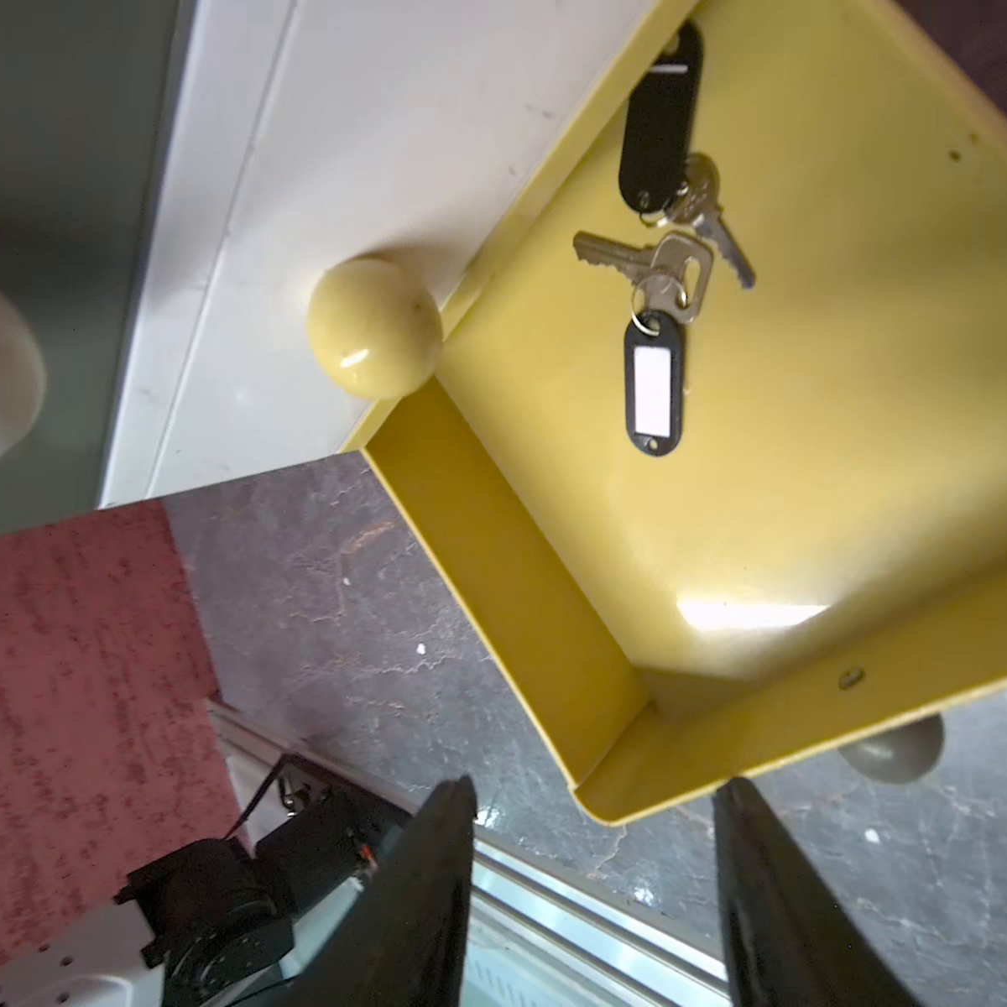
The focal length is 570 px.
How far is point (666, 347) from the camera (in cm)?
19.1
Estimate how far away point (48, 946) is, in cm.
32.3
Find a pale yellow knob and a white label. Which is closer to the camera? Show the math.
Pale yellow knob: pixel (374, 326), depth ~ 11.7 cm
White label: pixel (654, 362), depth ~ 19.5 cm
Compare the depths: 11.7 < 19.5
Closer to the camera: pale yellow knob
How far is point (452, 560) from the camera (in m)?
0.22
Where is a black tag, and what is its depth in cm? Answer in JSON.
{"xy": [665, 92], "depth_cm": 17.0}
